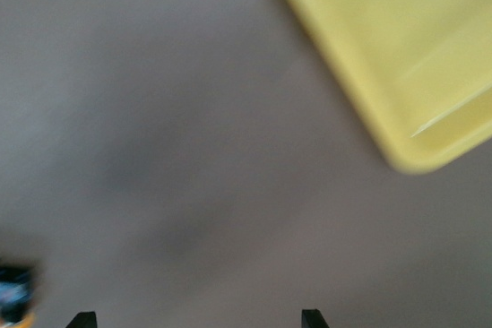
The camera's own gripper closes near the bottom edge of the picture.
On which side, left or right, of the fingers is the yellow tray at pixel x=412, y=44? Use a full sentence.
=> The yellow tray at pixel x=412, y=44 is positioned to the gripper's right.
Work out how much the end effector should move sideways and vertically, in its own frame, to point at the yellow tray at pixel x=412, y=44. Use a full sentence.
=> In the gripper frame, pointing the fingers straight at the yellow tray at pixel x=412, y=44 calls for a shift of 16.4 centimeters right and 16.2 centimeters up.
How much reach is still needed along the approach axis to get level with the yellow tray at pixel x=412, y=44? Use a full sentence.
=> For the fingertips to be even with the yellow tray at pixel x=412, y=44, the arm must advance 12.9 centimeters.
